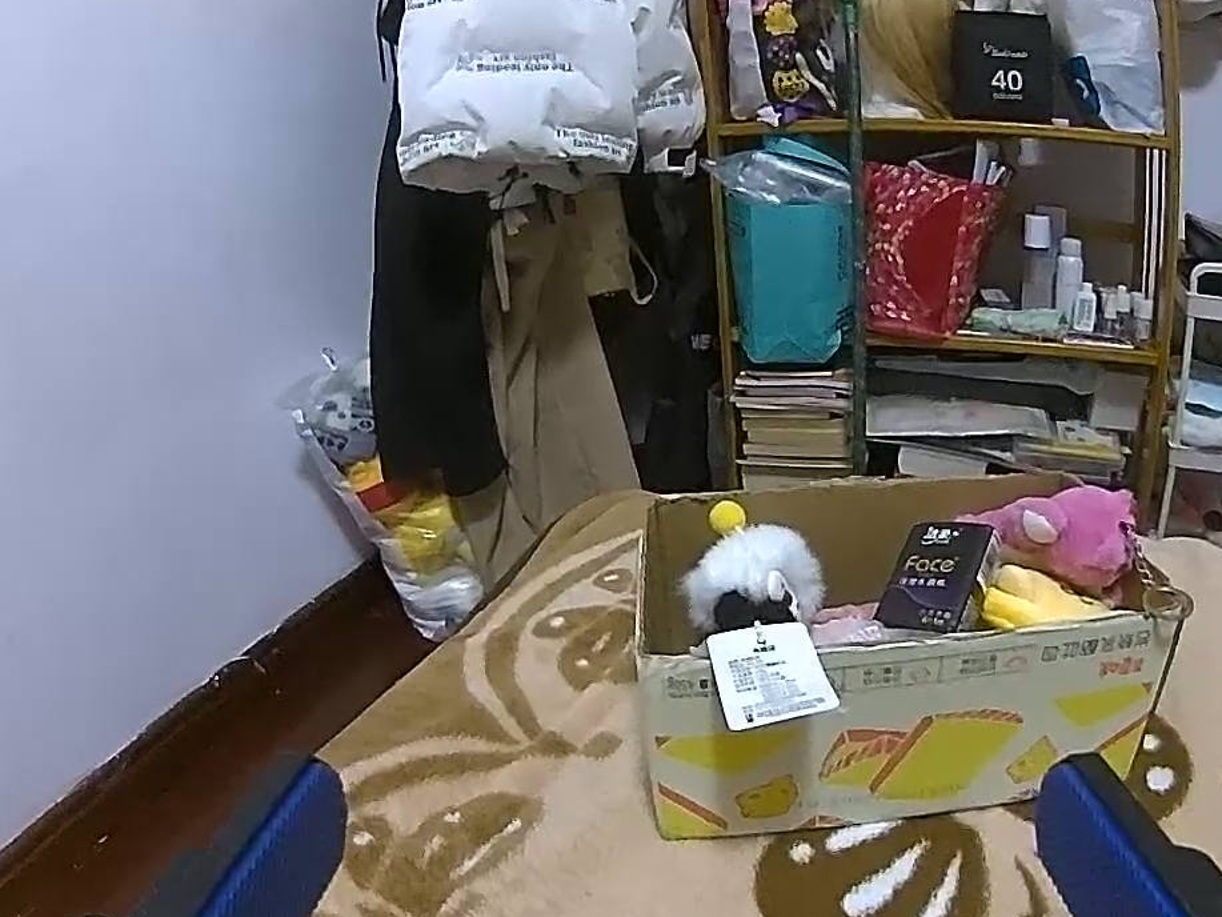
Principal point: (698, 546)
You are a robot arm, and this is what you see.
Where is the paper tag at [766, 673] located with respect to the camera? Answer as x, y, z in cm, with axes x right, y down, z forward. [2.8, 5.5, 30.1]
